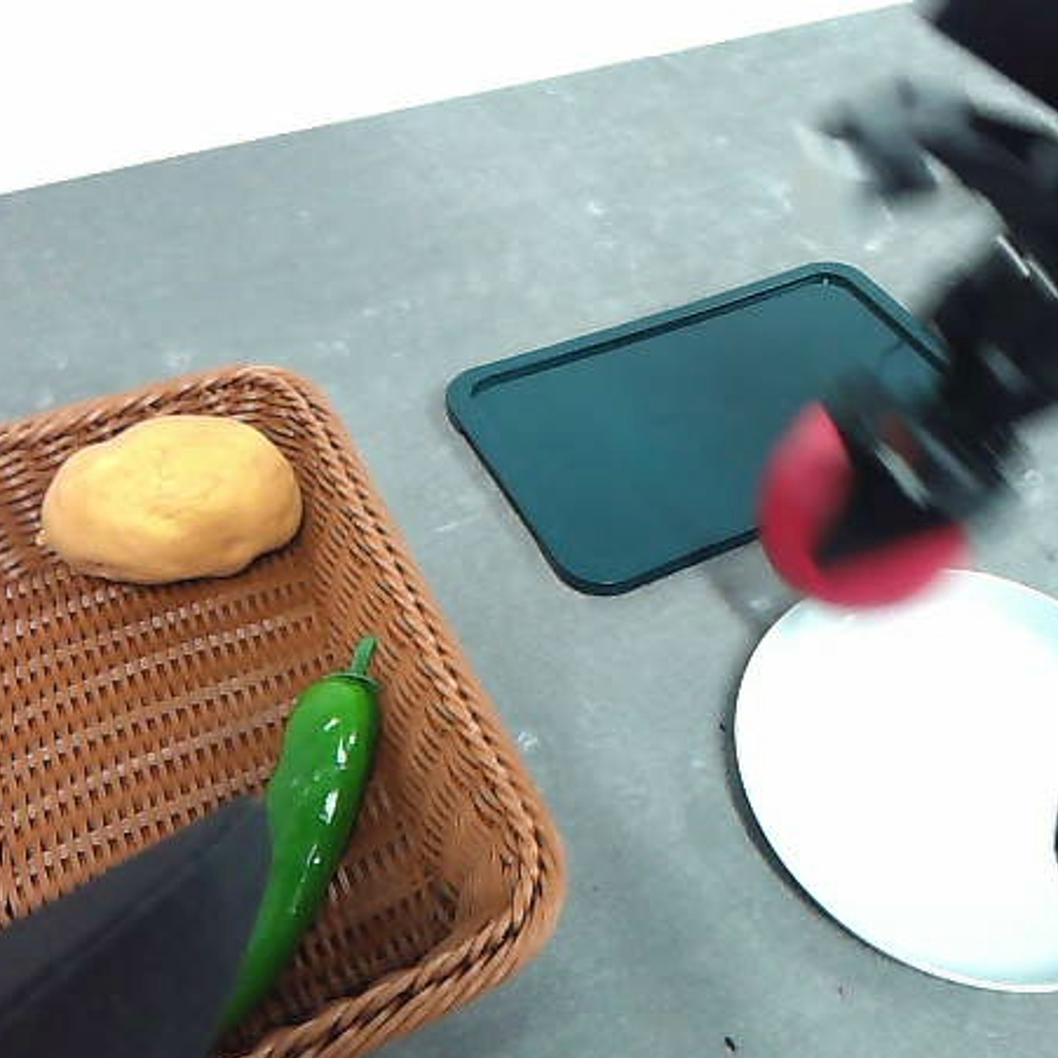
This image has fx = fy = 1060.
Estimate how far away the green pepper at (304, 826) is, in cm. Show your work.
Real size ≈ 13.4 cm
Edges: (247, 1017), (362, 638)
Size in pixels = √((362 − 247)² + (1017 − 638)²) = 396 px
Depth = focal length × real size / size in pixels = 1060 × 13.4 / 396 = 35.9 cm
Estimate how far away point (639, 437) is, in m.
0.543
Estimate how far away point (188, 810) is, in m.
0.387
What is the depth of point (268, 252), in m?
0.626
